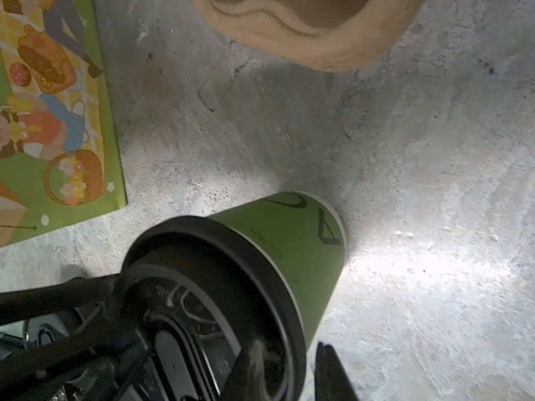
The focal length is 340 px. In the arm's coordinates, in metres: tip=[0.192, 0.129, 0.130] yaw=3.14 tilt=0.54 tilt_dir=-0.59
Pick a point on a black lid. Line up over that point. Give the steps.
Black lid: pixel (200, 270)
Where the gripper would land: (282, 364)
Gap right in the image ≈ -0.038 m
Gap up in the image ≈ 0.013 m
Image right, in the arm's axes = (cos(yaw), sin(yaw)) = (cos(3.14), sin(3.14)) = (-1.000, 0.002)
Image up, in the arm's axes = (-sin(yaw), cos(yaw)) = (-0.002, -1.000)
Move = gap right · image right + gap up · image up = -0.038 · (-1.000, 0.002) + 0.013 · (-0.002, -1.000) = (0.038, -0.013) m
Target = tip + move = (0.192, 0.129) + (0.038, -0.013) = (0.230, 0.116) m
Distance to move = √(0.038² + (-0.013)²) = 0.040 m
Lined up before the move (within 0.02 m)? 0.040 ≥ 0.02, so no
